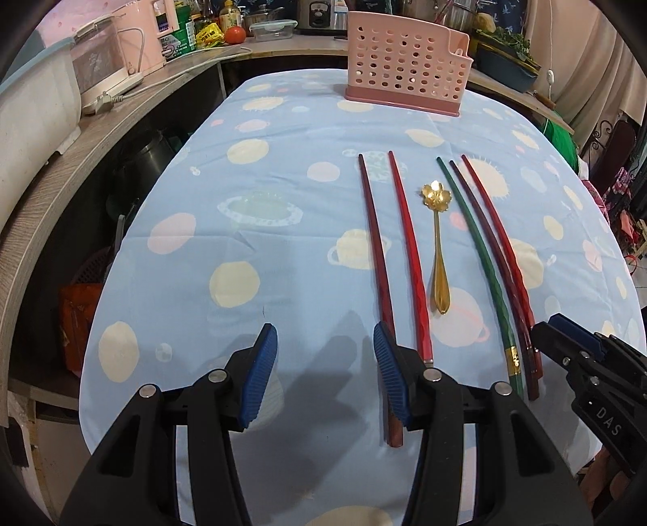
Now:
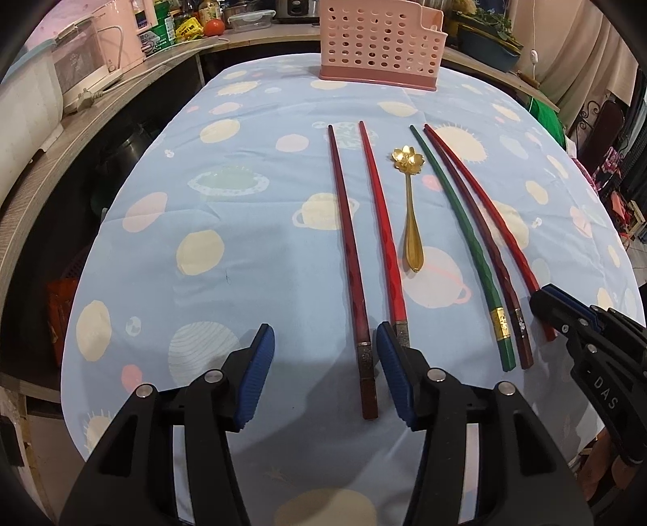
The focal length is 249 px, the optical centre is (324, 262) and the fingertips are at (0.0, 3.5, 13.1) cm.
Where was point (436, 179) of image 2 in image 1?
[462, 217]
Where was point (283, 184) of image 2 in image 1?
[317, 217]
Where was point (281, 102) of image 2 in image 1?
[309, 125]
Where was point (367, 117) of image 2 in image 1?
[396, 147]
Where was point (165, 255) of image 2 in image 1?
[196, 282]
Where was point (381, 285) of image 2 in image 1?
[411, 326]
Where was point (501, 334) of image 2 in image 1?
[513, 370]
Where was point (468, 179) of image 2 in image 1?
[491, 214]
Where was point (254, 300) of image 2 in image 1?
[292, 337]
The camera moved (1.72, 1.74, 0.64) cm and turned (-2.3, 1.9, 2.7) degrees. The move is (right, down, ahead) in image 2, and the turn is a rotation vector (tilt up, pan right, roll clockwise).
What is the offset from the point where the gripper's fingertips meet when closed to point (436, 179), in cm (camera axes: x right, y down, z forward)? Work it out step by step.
Match in image 1: (462, 217)
Lens distortion: too large to triangulate
Depth by eye ≈ 18.4 cm
Right of the camera ≈ 9.4 cm
Down from the camera ≈ -6.9 cm
From the fingertips = (right, down, depth) − fingertips = (9.4, -6.9, 18.4) − (0.0, 3.5, 13.1) = (9.4, -10.4, 5.3) cm
Would closing now pinch that exact spot? no
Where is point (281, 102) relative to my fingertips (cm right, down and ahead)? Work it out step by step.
Match in image 1: (309, 125)
Lens distortion: too large to triangulate
Depth by eye ≈ 25.0 cm
Right of the camera ≈ -5.1 cm
Down from the camera ≈ -19.0 cm
From the fingertips = (right, down, depth) − fingertips = (-5.1, -19.0, 25.0) − (0.0, 3.5, 13.1) = (-5.1, -22.5, 11.9) cm
Would closing now pinch that exact spot? no
